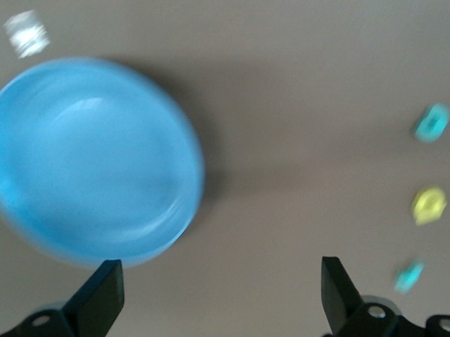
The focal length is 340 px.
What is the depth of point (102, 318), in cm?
12.8
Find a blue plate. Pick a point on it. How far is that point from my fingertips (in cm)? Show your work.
Where the fingertips would meet: at (224, 265), depth ≈ 16.4 cm
Blue plate: at (91, 160), depth ≈ 31.3 cm
Ahead = object depth - fingertip depth = 31.3 - 16.4 = 14.9 cm
Right of the fingertips ≈ -13.4 cm
Down from the fingertips ≈ -4.2 cm
Straight-line distance = sqrt(ahead^2 + right^2 + down^2) = sqrt(14.9^2 + (-13.4)^2 + (-4.2)^2) = 20.5 cm
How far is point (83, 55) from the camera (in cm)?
29.0
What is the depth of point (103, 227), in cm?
33.3
